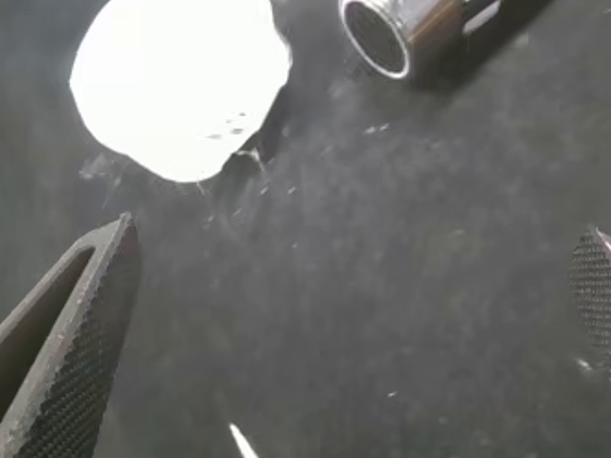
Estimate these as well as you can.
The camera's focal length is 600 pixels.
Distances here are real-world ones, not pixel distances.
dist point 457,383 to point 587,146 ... 106mm
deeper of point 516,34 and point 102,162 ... Point 102,162
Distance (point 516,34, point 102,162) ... 215mm
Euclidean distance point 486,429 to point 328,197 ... 118mm
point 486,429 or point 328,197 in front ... Point 486,429
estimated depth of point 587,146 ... 235mm
